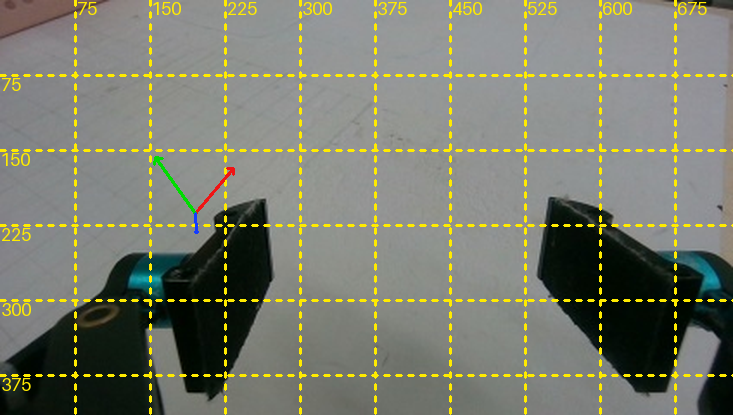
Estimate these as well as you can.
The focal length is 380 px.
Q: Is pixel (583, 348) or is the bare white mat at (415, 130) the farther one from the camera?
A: bare white mat at (415, 130)
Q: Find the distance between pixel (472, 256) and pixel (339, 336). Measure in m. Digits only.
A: 0.068
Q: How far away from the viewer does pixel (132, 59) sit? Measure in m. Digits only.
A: 0.313
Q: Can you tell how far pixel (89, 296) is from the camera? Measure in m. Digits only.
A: 0.164
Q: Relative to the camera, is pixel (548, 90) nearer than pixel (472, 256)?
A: No
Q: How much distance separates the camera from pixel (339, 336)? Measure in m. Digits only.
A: 0.147
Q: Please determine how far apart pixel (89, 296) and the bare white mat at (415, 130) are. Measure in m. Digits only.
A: 0.188
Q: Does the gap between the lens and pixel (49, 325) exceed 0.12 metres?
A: Yes
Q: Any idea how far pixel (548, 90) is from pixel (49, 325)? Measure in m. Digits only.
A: 0.302
